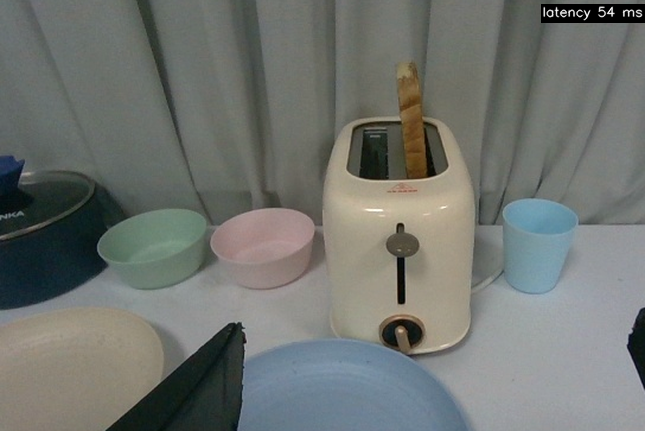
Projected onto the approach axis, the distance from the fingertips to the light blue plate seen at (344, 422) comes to 165 mm.
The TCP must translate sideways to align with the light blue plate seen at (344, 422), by 36 mm to the left.
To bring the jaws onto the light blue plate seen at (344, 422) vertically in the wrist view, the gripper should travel 253 mm down.
